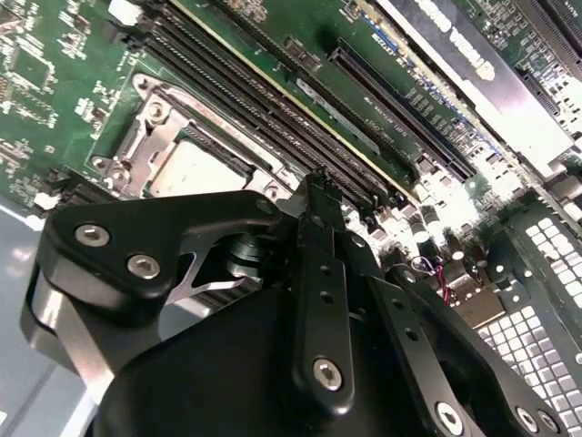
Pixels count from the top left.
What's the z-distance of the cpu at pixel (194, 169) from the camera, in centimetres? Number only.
18.5
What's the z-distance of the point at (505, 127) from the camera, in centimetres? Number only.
9.6
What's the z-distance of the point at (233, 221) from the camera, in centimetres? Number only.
9.9
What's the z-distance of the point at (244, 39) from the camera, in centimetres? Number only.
13.5
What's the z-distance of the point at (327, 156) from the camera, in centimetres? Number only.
17.9
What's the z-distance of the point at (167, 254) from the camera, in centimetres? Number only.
7.8
